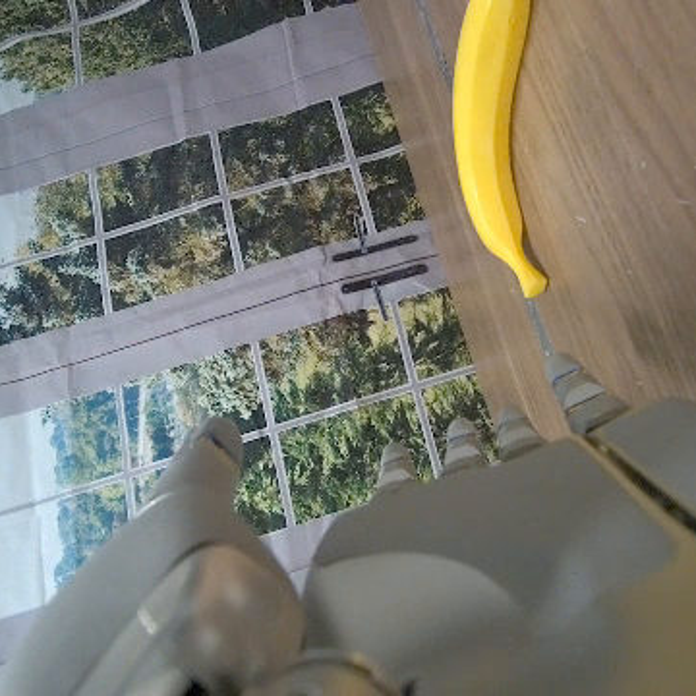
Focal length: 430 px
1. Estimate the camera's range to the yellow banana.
Estimated at 216 mm.
